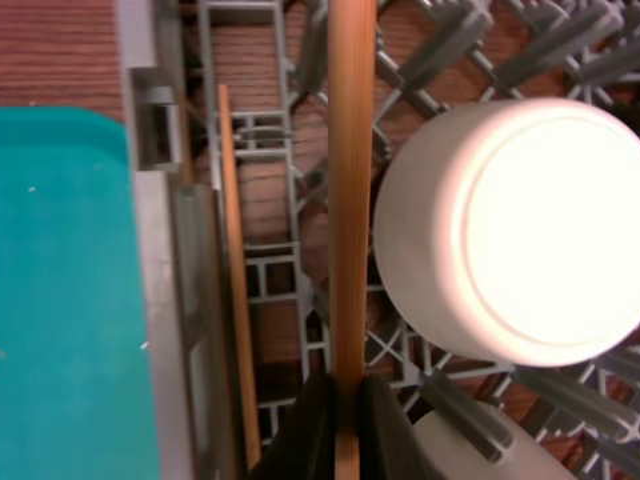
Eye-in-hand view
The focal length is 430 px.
The distance from the camera to the spot at [514, 196] is 0.145 meters.
Along the camera's viewing axis, the spot at [420, 403] is 0.218 meters out.
From the viewpoint of this photo, the spot at [382, 436] is 0.066 meters away.
Between the spot at [539, 359] and the spot at [612, 106], the one that lies farther from the camera is the spot at [612, 106].
The spot at [250, 186] has a depth from the camera of 0.218 meters.
From the spot at [382, 436] to the spot at [250, 186] it is 0.168 meters.
Straight-line distance, the spot at [514, 196] to the spot at [539, 359]: 0.061 meters.
Between the spot at [612, 106] and the spot at [420, 403], the distance is 0.194 meters.
